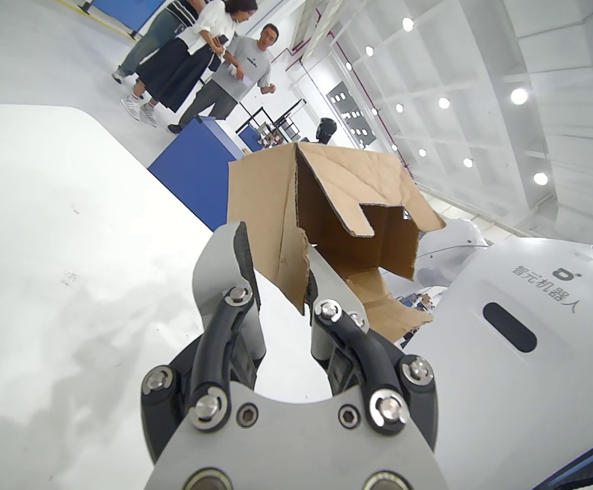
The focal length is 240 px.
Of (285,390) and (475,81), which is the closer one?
(285,390)

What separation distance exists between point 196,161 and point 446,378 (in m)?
1.088

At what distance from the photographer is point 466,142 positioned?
426.4 centimetres

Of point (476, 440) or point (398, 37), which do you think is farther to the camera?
point (398, 37)

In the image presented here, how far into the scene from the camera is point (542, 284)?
269mm

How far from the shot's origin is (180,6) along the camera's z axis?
6.718 feet

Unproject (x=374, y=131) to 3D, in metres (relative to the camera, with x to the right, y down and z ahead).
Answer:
(2.096, -3.045, 6.425)

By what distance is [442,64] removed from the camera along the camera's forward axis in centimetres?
354.7

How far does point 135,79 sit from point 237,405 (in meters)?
3.861

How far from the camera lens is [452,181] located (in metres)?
5.388

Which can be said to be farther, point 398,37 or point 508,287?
point 398,37

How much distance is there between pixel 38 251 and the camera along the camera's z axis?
0.295 meters

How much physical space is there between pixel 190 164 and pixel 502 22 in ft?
12.702

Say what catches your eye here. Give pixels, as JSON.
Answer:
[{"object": "carton", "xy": [335, 198]}]

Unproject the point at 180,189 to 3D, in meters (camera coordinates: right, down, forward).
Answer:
(-0.514, -0.246, 1.056)

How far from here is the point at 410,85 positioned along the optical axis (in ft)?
14.976

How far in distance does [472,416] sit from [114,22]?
18.385 feet

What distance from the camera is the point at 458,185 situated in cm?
527.6
